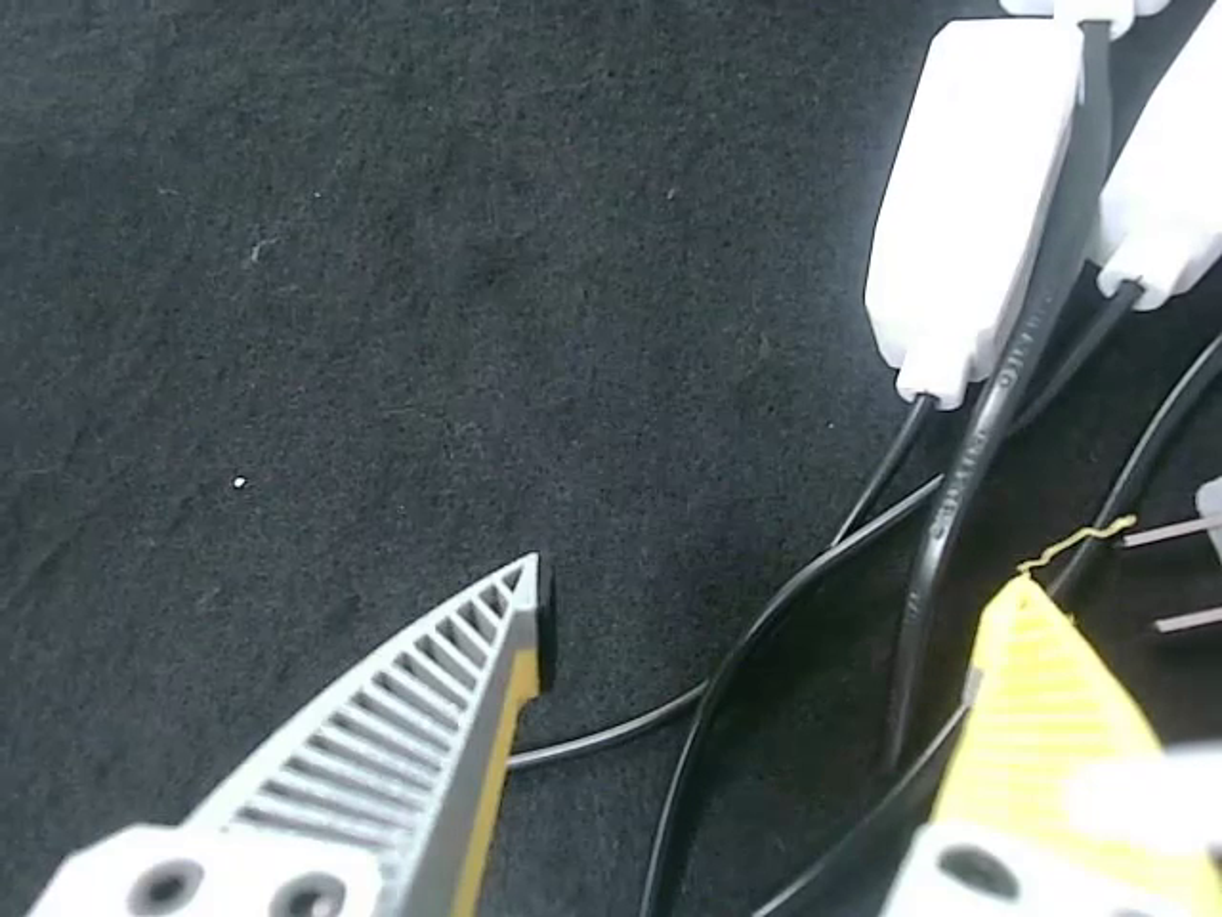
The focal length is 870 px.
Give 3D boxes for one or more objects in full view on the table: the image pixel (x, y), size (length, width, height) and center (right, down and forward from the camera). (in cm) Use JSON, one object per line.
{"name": "white power adapter", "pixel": [961, 220], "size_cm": [5.7, 2.2, 2.8], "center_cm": [5.5, -3.6, 14.0]}
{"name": "black cable", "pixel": [1072, 211], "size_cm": [12.2, 0.9, 2.0], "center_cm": [6.1, -1.2, 13.8]}

